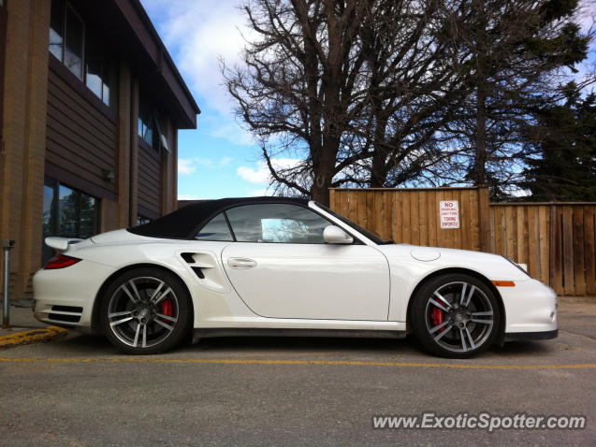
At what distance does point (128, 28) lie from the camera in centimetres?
1205

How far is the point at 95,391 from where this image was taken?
3.03 m

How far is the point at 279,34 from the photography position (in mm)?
12641

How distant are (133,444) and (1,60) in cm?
780

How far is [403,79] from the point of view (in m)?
11.9

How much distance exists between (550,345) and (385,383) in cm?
225

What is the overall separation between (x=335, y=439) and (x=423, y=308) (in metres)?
1.86

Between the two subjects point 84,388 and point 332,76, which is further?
point 332,76

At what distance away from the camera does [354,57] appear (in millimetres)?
12631

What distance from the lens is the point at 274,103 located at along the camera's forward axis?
40.4 ft

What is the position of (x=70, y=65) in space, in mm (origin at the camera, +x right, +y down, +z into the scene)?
(-4815, -3339, 10520)

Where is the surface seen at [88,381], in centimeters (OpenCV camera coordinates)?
(-137, 103, 325)

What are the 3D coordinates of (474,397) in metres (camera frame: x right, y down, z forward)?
(1.04, 1.03, 2.93)

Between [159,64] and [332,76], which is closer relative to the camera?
[332,76]

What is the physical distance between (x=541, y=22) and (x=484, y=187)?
6.14 metres

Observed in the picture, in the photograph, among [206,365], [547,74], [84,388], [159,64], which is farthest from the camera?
[159,64]

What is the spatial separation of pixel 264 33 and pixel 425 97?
4.50m

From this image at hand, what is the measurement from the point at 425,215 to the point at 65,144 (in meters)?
7.21

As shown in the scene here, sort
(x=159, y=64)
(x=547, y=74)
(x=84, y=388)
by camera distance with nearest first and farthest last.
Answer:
(x=84, y=388) < (x=547, y=74) < (x=159, y=64)

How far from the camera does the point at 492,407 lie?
2771mm

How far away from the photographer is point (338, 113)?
1159cm

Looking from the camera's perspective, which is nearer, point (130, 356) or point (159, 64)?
point (130, 356)

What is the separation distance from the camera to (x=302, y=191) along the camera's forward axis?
14.5 metres
